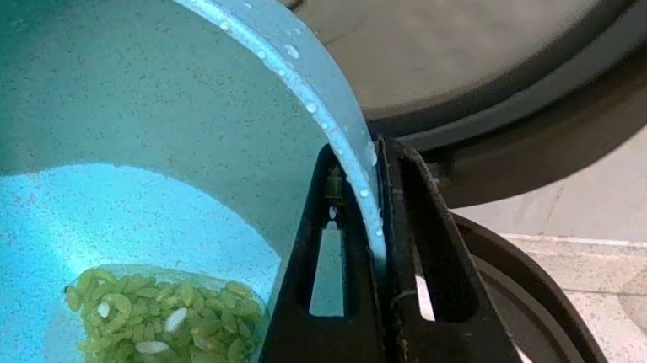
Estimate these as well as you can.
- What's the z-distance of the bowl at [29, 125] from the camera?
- 164 mm
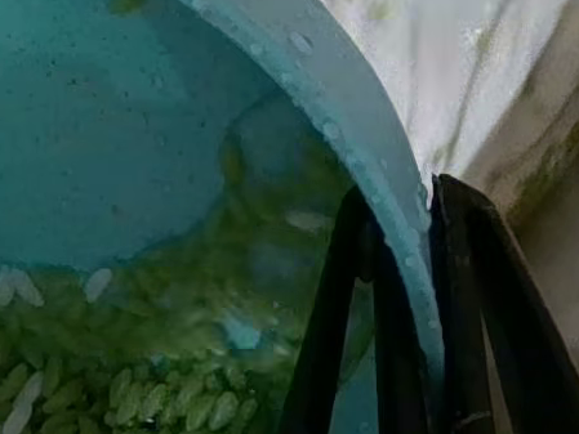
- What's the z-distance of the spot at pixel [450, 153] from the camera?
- 431 mm
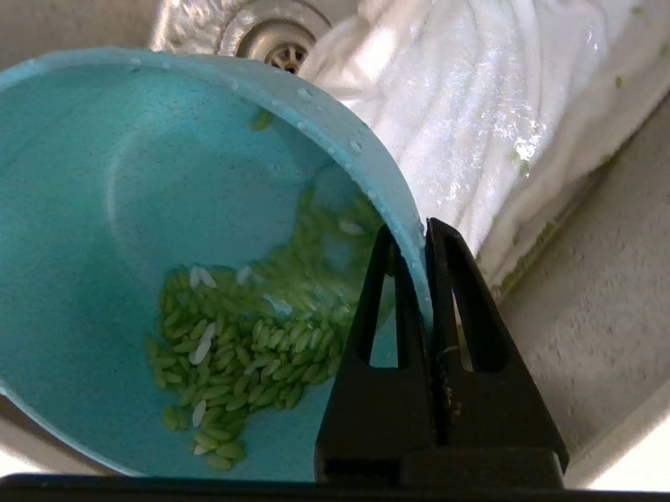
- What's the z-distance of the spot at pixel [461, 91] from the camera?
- 338 mm
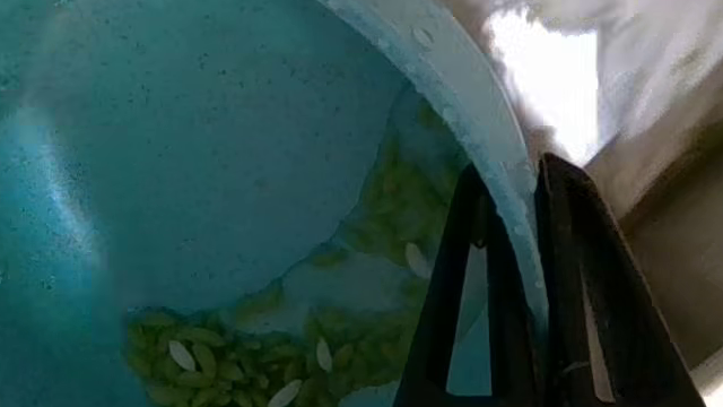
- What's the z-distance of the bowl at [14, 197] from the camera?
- 173 mm
